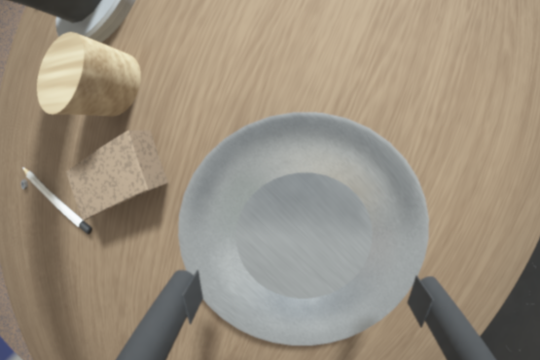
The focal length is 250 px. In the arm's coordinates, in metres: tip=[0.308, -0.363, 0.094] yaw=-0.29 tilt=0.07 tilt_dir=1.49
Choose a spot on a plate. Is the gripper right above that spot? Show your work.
Plate: pixel (304, 228)
Going straight down, the gripper lands at: (305, 240)
Offset right in the image: about -0.002 m
Offset up in the image: about 0.009 m
Image right, in the arm's axes = (cos(yaw), sin(yaw)) = (cos(-0.29), sin(-0.29)) = (0.958, -0.286)
Image up, in the arm's axes = (-sin(yaw), cos(yaw)) = (0.286, 0.958)
Move = offset right * image right + offset up * image up = -0.002 * (0.958, -0.286) + 0.009 * (0.286, 0.958) = (0.001, 0.009) m
Target = tip + move = (0.308, -0.363) + (0.001, 0.009) = (0.309, -0.354) m
Length of the move = sqrt(0.001^2 + 0.009^2) = 0.009 m
Lined up (within 0.02 m)? 0.009 < 0.02, so yes
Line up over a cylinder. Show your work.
Cylinder: pixel (87, 78)
Going straight down, the gripper lands at: (305, 240)
Offset right in the image: about -0.126 m
Offset up in the image: about 0.104 m
Image right, in the arm's axes = (cos(yaw), sin(yaw)) = (cos(-0.29), sin(-0.29)) = (0.958, -0.286)
Image up, in the arm's axes = (-sin(yaw), cos(yaw)) = (0.286, 0.958)
Move = offset right * image right + offset up * image up = -0.126 * (0.958, -0.286) + 0.104 * (0.286, 0.958) = (-0.091, 0.136) m
Target = tip + move = (0.308, -0.363) + (-0.091, 0.136) = (0.217, -0.227) m
Length of the move = sqrt((-0.091)^2 + 0.136^2) = 0.164 m
Already lined up (within 0.02 m)? 0.164 >= 0.02, so no
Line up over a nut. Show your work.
Nut: pixel (24, 184)
Going straight down, the gripper lands at: (305, 240)
Offset right in the image: about -0.300 m
Offset up in the image: about 0.030 m
Image right, in the arm's axes = (cos(yaw), sin(yaw)) = (cos(-0.29), sin(-0.29)) = (0.958, -0.286)
Image up, in the arm's axes = (-sin(yaw), cos(yaw)) = (0.286, 0.958)
Move = offset right * image right + offset up * image up = -0.300 * (0.958, -0.286) + 0.030 * (0.286, 0.958) = (-0.279, 0.115) m
Target = tip + move = (0.308, -0.363) + (-0.279, 0.115) = (0.029, -0.248) m
Length of the move = sqrt((-0.279)^2 + 0.115^2) = 0.302 m
Already lined up (within 0.02 m)? 0.302 >= 0.02, so no
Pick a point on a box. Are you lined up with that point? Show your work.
Box: pixel (116, 173)
Going straight down, the gripper lands at: (305, 240)
Offset right in the image: about -0.124 m
Offset up in the image: about 0.046 m
Image right, in the arm's axes = (cos(yaw), sin(yaw)) = (cos(-0.29), sin(-0.29)) = (0.958, -0.286)
Image up, in the arm's axes = (-sin(yaw), cos(yaw)) = (0.286, 0.958)
Move = offset right * image right + offset up * image up = -0.124 * (0.958, -0.286) + 0.046 * (0.286, 0.958) = (-0.106, 0.080) m
Target = tip + move = (0.308, -0.363) + (-0.106, 0.080) = (0.202, -0.283) m
Length of the move = sqrt((-0.106)^2 + 0.080^2) = 0.133 m
Lined up (within 0.02 m)? 0.133 >= 0.02, so no
